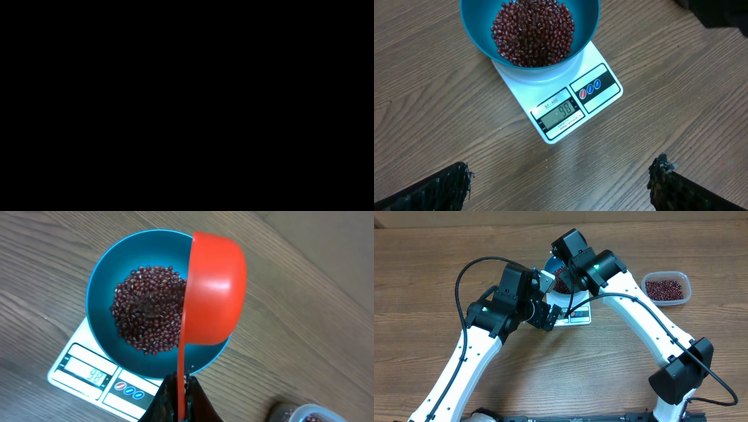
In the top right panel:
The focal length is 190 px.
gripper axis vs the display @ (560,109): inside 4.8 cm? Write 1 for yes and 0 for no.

0

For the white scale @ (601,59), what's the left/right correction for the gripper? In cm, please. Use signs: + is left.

-6.4

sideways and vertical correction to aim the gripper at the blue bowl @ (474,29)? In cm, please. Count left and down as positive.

10.7, -5.4

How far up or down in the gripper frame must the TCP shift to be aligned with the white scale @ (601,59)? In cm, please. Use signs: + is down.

-0.5

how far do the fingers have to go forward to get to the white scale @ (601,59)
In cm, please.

23.8

